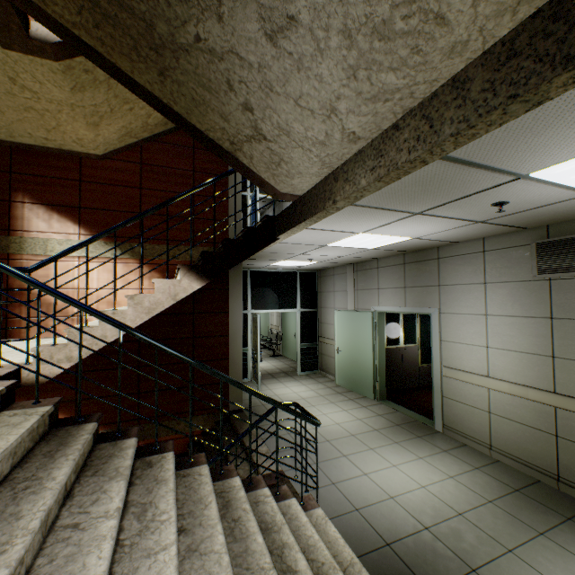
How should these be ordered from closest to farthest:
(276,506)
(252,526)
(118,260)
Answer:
(252,526) → (276,506) → (118,260)

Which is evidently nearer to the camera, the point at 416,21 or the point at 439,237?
the point at 416,21

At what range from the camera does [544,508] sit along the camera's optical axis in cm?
324

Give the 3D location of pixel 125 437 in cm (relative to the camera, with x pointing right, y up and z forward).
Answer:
(-138, -127, 244)

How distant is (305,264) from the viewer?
302 inches

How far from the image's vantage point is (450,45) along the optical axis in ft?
4.20

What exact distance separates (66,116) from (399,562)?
670cm

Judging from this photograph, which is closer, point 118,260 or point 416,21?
point 416,21

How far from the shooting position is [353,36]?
1400mm

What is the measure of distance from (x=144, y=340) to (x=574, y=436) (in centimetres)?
496

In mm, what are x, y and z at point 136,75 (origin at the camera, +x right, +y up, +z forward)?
(-1298, 1822, 2465)

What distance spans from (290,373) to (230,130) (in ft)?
25.8

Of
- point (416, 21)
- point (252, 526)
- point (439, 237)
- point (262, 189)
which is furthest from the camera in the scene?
point (439, 237)

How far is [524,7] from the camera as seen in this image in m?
1.11

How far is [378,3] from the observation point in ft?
4.07

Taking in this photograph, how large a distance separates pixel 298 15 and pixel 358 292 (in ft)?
20.8

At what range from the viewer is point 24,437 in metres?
1.77

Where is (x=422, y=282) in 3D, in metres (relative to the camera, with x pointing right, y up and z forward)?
(2.58, 0.09, 5.50)

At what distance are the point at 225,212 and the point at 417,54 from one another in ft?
17.7

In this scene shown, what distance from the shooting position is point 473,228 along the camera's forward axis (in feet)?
12.5

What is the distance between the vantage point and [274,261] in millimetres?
7035

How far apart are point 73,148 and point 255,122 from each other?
4.62 m

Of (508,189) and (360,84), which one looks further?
(508,189)
